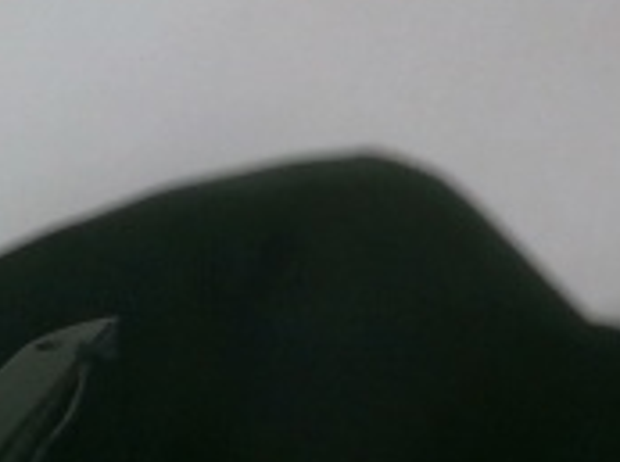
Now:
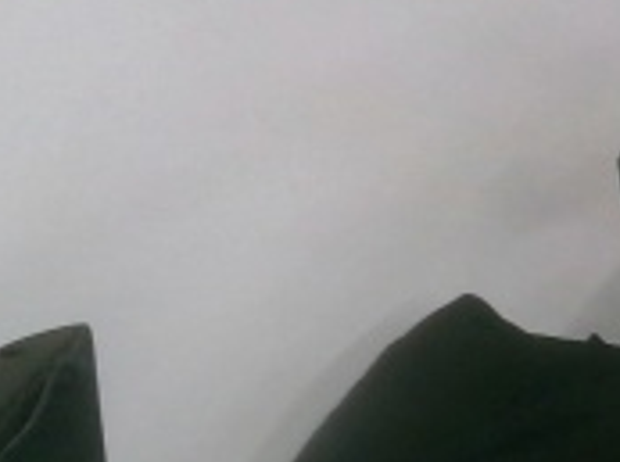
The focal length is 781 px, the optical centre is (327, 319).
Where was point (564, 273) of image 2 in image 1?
out of view
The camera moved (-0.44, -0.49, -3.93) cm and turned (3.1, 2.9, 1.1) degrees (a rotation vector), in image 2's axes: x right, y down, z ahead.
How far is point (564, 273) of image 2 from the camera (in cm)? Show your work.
Same point in image 1: out of view, so can't triangulate
Depth by eye ≈ 26.4 cm
